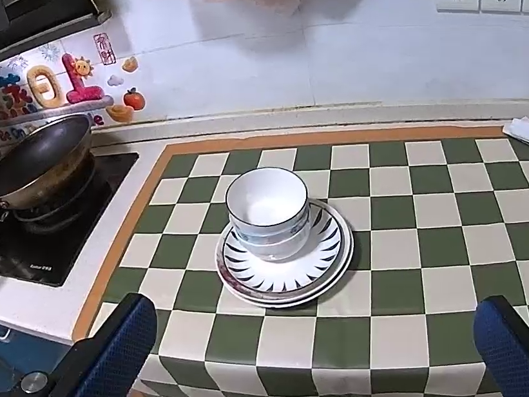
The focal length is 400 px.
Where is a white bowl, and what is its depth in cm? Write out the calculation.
Pixel: (268, 199)
Edge pixels: (227, 204), (307, 204)
Apparent size = 307 - 227 = 80 px
True size ~ 11.6 cm
Depth = focal length * true size / apparent size = 400 * 11.6 / 80 = 58.0 cm
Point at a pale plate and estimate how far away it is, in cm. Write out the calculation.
Pixel: (285, 283)
Edge pixels: (221, 278), (352, 237)
Apparent size = sqrt((352 - 221)**2 + (278 - 237)**2) = 137 px
True size ~ 20.7 cm
Depth = focal length * true size / apparent size = 400 * 20.7 / 137 = 60.4 cm
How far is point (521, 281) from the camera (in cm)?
53.9
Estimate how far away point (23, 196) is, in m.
0.663
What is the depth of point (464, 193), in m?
0.695
